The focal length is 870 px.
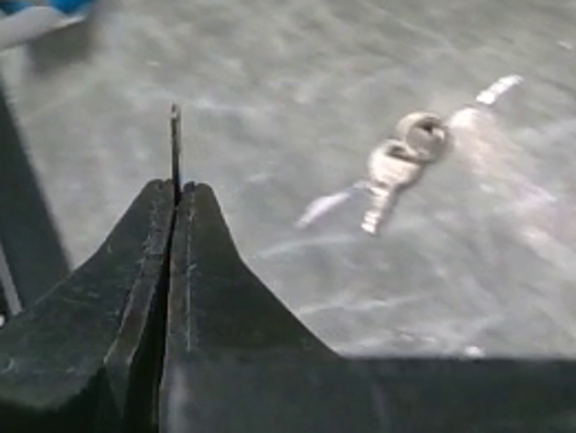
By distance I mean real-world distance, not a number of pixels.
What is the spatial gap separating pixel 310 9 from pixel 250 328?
0.346 m

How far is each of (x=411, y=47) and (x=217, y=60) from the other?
0.097 meters

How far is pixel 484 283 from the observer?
34.0cm

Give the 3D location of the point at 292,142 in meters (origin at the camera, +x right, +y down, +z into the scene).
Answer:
(0.002, -0.034, 0.392)

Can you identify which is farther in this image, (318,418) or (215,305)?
(215,305)

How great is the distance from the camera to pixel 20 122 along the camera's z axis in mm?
457

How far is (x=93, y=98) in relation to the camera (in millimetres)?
444

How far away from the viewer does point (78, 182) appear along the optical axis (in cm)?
42.7

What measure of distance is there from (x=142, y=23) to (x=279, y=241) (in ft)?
0.505

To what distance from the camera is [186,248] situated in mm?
111

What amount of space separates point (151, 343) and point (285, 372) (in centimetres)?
5.2

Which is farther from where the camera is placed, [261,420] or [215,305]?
[215,305]

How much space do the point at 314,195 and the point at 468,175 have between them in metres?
0.065

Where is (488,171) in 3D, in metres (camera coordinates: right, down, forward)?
(0.079, -0.019, 0.355)

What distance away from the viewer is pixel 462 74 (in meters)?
0.374

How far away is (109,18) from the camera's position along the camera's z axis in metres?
0.461

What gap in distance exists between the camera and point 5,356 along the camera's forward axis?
7.7 centimetres

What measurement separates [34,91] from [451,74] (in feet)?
0.741

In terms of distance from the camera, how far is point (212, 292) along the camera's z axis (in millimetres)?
97

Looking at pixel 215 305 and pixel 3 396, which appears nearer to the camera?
pixel 3 396

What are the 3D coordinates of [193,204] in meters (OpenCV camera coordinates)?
(-0.015, -0.002, 0.132)
